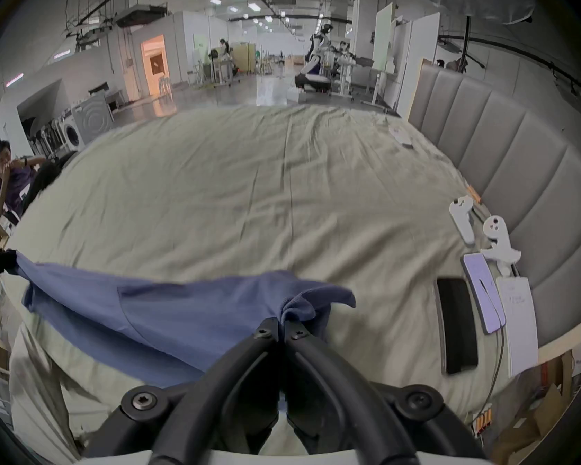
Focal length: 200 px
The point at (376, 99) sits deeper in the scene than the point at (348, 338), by 2.94 m.
